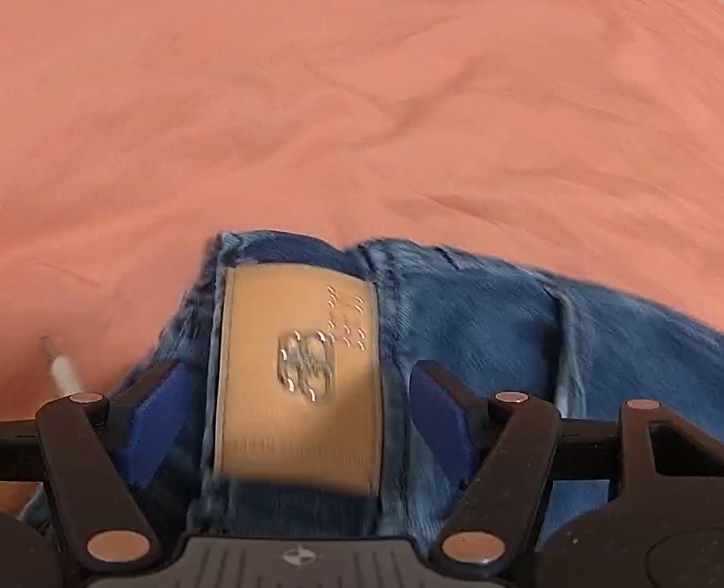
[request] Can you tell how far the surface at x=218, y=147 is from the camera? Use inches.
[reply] 7.7 inches
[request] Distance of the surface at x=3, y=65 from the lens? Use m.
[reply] 0.165 meters
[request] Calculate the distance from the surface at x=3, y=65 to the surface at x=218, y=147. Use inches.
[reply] 3.2 inches
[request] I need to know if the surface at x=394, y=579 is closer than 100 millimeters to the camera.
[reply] yes
